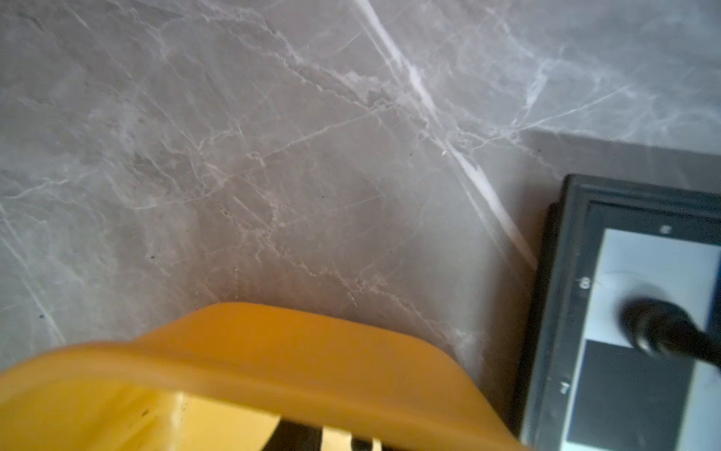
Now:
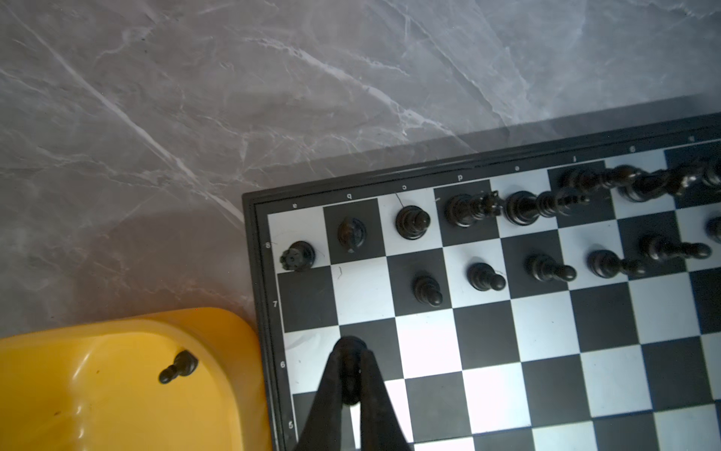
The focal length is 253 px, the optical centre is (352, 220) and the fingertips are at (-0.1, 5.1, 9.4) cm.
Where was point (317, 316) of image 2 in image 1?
[636, 435]
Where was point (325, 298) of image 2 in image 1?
[661, 412]
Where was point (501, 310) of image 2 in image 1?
out of view
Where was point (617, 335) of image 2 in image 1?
out of view
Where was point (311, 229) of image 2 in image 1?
[681, 283]
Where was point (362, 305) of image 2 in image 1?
out of view
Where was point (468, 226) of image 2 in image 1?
out of view
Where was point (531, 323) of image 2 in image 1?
out of view
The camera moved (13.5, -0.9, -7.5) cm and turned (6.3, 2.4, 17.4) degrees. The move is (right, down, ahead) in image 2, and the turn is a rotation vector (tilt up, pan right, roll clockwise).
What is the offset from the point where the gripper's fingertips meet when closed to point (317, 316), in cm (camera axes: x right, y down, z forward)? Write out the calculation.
Same point in image 1: (636, 435)
Lens distortion: small
With the camera's turn undone = (636, 435) rotated by (-6.3, -2.4, -17.4) degrees = (691, 373)
Disparity in x = 691 - 317 = 374 px
Pixels from centre = 691 - 352 = 339 px
Depth = (focal length * move right - pixels from centre * move ahead) / disparity = (253 * 13.5 - 339 * (-7.5)) / 374 = (3415.5 - (-2542.5)) / 374 = 5958 / 374 = 15.9 cm
Right of the camera ~ -2.2 cm
Down from the camera ~ 5.6 cm
Offset = (right, down, depth) - fingertips = (-2.2, 5.6, 15.9) - (-0.1, 5.1, 9.4) = (-2.1, 0.5, 6.5) cm
If I closed now, would that point be between the fingertips? no
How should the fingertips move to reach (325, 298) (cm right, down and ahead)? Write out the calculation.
Same point in image 1: (661, 412)
Lens distortion: small
With the camera's turn undone = (661, 412) rotated by (-6.3, -2.4, -17.4) degrees = (703, 341)
Disparity in x = 703 - 325 = 378 px
Pixels from centre = 703 - 352 = 351 px
Depth = (focal length * move right - pixels from centre * move ahead) / disparity = (253 * 13.5 - 351 * (-7.5)) / 378 = (3415.5 - (-2632.5)) / 378 = 6048 / 378 = 16.0 cm
Right of the camera ~ -1.7 cm
Down from the camera ~ 4.6 cm
Offset = (right, down, depth) - fingertips = (-1.7, 4.6, 16.0) - (-0.1, 5.1, 9.4) = (-1.6, -0.5, 6.6) cm
If I closed now, would that point be between the fingertips? no
